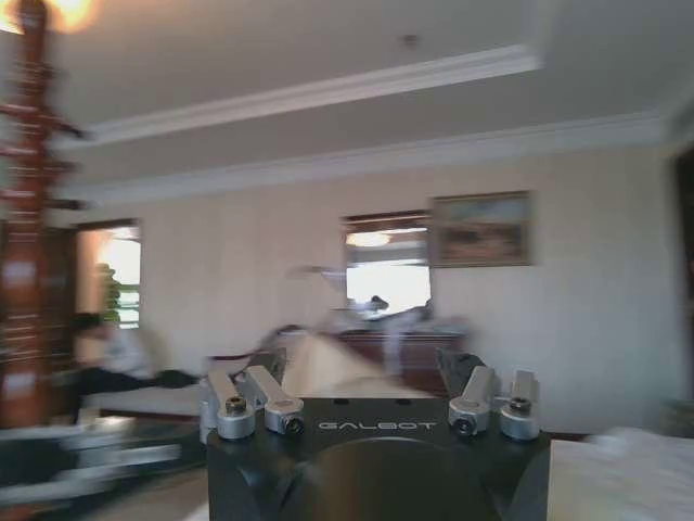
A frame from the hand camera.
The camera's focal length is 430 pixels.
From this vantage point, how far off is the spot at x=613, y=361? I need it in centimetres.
318.0 centimetres.
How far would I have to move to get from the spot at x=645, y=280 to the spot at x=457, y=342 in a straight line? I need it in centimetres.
152.1 centimetres.
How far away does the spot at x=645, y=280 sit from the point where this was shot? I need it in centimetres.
316.3 centimetres.
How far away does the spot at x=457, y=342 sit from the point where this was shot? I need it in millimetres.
3065 millimetres.
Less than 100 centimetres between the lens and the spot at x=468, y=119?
No.
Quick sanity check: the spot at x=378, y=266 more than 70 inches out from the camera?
Yes.
